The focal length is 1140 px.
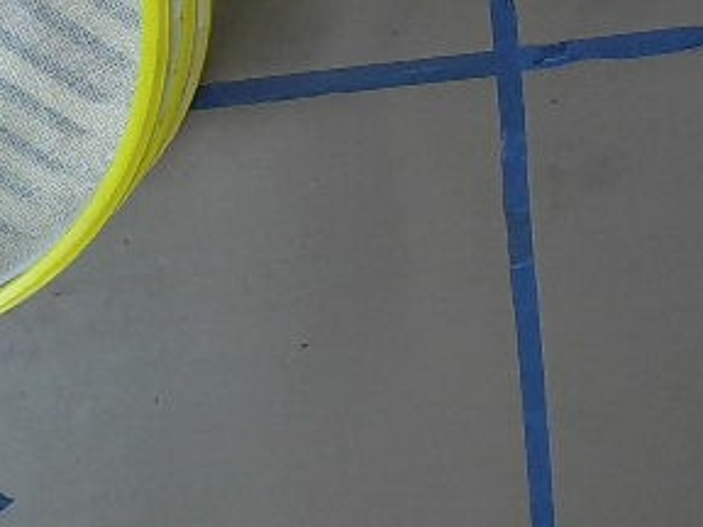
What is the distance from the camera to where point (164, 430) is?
1.600ft

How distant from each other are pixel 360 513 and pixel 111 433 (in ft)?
0.37

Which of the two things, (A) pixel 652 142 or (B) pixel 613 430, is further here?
(B) pixel 613 430

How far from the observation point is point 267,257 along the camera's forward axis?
0.47 m

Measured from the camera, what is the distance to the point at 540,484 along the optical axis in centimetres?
49.7

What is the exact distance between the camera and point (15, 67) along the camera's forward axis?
0.36 meters

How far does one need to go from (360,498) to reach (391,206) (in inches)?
5.11

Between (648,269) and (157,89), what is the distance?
0.770ft

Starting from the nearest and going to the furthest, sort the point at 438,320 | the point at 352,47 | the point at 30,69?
the point at 30,69, the point at 352,47, the point at 438,320

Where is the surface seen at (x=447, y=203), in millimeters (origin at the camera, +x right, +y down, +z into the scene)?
(39, -24, 460)

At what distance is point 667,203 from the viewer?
462 mm

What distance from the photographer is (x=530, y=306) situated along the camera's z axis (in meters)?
0.47

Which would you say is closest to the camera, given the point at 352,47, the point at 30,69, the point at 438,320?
the point at 30,69

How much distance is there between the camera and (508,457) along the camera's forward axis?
1.618 feet

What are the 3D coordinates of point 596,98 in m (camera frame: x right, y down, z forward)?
(0.097, -0.065, 0.449)

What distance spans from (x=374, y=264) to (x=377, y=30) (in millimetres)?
96

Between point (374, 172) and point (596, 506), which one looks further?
point (596, 506)

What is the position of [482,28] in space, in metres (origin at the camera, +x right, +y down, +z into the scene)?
(0.051, -0.092, 0.440)

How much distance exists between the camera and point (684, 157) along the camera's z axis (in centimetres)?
45.6

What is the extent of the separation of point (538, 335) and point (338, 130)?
12.0 centimetres

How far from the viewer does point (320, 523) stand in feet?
1.64

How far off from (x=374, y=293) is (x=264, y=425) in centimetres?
7.4

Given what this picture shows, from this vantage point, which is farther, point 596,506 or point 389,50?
point 596,506
